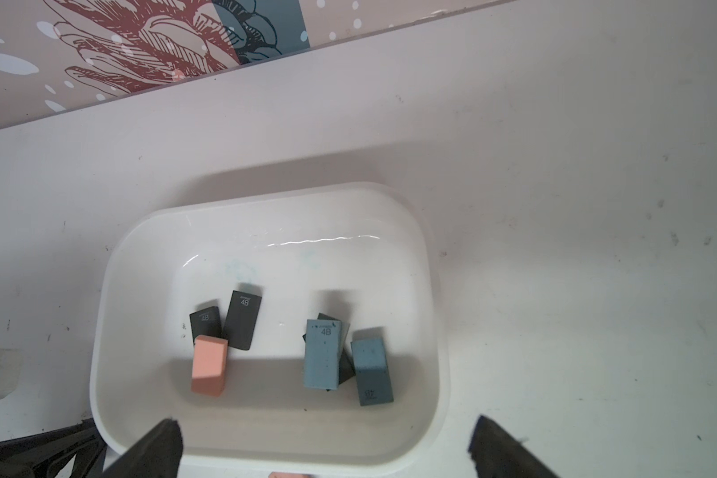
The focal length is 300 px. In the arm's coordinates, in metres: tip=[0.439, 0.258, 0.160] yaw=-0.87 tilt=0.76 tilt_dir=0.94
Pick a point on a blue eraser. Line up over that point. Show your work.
Blue eraser: pixel (368, 349)
Spot straight below the gripper: (367, 387)
Error right in the picture ≈ 0.002 m
Error up in the picture ≈ 0.026 m
Picture right, in the arm's axes = (cos(yaw), sin(yaw)) = (cos(-0.87), sin(-0.87)) = (0.645, -0.764)
Picture up, in the arm's axes = (-sin(yaw), cos(yaw)) = (0.764, 0.645)
Move = error right · picture right + error up · picture up = 0.002 · (0.645, -0.764) + 0.026 · (0.764, 0.645) = (0.021, 0.015) m
Target = tip + move = (0.439, 0.258) + (0.021, 0.015) = (0.460, 0.273) m
Distance to move = √(0.021² + 0.015²) = 0.026 m
Lined up before moving (within 0.02 m)? 0.026 ≥ 0.02, so no
